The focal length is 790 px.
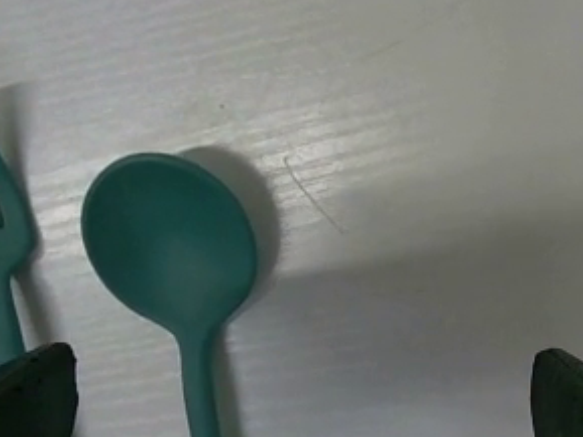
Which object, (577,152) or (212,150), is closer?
(577,152)

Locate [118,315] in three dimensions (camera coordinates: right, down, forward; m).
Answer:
(-0.044, 0.025, 0.201)

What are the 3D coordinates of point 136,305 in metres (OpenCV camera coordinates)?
(-0.037, 0.021, 0.192)

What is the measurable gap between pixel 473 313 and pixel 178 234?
7.0 centimetres

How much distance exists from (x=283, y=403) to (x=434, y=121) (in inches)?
3.01

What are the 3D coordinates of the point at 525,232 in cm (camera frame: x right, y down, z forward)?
(5.2, 0.3, 17.2)

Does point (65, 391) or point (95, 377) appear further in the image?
point (95, 377)

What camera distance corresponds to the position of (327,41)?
180 millimetres

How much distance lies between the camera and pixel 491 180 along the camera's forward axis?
0.569ft

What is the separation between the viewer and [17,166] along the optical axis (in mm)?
205

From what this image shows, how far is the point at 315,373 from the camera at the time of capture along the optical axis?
18.9cm

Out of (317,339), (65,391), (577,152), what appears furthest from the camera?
(317,339)

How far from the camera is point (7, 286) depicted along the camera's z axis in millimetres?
206

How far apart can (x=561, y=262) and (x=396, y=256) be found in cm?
3.7

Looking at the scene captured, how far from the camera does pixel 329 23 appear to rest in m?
0.180

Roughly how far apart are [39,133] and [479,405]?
126 millimetres

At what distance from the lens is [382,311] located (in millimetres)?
183

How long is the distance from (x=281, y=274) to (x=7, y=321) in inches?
2.92

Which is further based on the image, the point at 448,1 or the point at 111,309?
the point at 111,309

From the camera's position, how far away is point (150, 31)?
191 millimetres

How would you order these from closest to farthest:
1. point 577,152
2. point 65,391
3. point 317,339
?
point 65,391 < point 577,152 < point 317,339

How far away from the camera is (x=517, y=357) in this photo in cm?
17.5

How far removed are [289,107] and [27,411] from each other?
0.298ft
